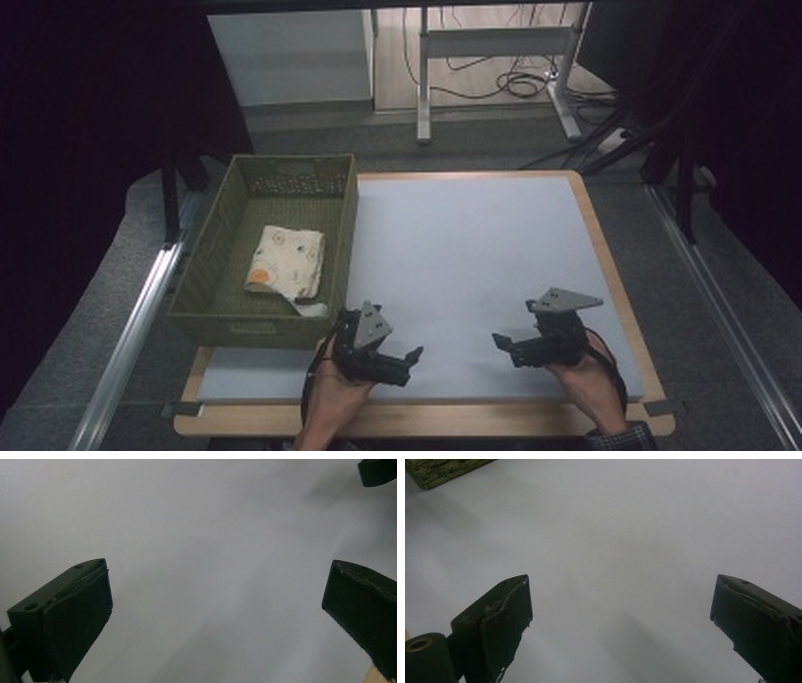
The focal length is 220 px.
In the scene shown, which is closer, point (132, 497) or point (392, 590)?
point (392, 590)

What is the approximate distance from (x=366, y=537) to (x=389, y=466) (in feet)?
0.231

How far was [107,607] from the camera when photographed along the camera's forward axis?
0.087 metres

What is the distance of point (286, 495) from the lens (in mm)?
243

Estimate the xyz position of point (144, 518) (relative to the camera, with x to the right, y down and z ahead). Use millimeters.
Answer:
(-57, -56, 232)

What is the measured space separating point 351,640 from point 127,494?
0.262 m

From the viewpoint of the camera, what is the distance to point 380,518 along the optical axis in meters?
0.213

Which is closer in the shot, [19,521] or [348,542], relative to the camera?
[348,542]

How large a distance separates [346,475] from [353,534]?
0.108m

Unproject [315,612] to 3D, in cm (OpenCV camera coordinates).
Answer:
(8.7, 3.1, 15.8)

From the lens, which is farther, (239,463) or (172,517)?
(239,463)

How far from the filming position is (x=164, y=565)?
0.630 ft

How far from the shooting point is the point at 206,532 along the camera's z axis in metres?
0.214

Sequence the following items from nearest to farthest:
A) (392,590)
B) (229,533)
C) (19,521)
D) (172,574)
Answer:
(392,590) → (172,574) → (229,533) → (19,521)

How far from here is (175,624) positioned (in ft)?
0.520

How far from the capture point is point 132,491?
0.264 meters

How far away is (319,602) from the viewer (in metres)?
0.162

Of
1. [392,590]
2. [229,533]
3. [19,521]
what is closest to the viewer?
[392,590]

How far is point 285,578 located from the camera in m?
0.177

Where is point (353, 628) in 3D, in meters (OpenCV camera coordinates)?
(0.052, 0.019, 0.071)

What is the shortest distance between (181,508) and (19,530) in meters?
0.172

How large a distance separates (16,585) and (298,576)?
239 mm

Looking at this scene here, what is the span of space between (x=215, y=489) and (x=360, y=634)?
8.81 inches
